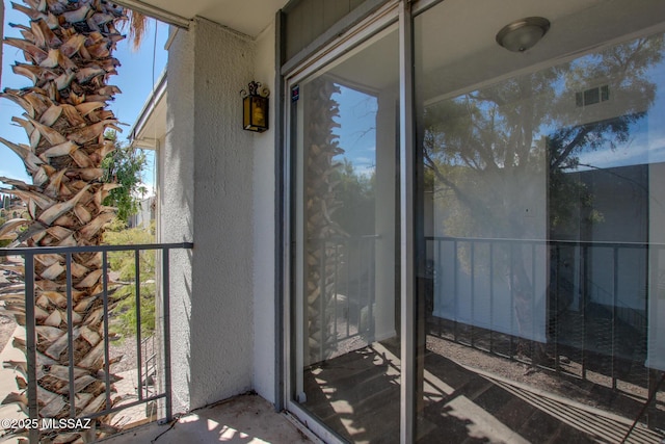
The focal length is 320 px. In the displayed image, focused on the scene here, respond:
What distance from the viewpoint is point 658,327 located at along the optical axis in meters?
1.84

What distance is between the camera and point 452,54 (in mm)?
1927

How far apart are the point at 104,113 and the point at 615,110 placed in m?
3.53

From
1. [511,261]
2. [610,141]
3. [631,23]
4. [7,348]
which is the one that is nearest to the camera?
[631,23]

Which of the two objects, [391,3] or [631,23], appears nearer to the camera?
[391,3]

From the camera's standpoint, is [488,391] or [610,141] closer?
[488,391]

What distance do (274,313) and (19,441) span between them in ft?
5.92

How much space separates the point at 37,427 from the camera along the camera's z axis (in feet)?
5.46

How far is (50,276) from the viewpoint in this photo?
6.61ft

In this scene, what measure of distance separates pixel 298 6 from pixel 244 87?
69cm

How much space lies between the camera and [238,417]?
212cm

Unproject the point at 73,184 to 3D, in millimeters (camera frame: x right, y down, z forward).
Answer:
(-1722, -249, 2127)

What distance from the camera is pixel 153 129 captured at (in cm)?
500

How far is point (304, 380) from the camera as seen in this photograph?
6.90 ft

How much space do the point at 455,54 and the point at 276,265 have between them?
176cm

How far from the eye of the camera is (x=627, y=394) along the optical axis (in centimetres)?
171

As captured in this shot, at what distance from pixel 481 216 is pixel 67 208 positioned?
3052 millimetres

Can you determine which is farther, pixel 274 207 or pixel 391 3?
pixel 274 207

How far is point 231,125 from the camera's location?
93.9 inches

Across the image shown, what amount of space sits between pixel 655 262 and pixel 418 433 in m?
1.75

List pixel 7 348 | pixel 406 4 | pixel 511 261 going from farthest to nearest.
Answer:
1. pixel 7 348
2. pixel 511 261
3. pixel 406 4

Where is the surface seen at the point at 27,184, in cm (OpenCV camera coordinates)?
(-192, -24, 202)

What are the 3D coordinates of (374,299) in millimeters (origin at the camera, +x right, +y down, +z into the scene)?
(229, 424, 1743)
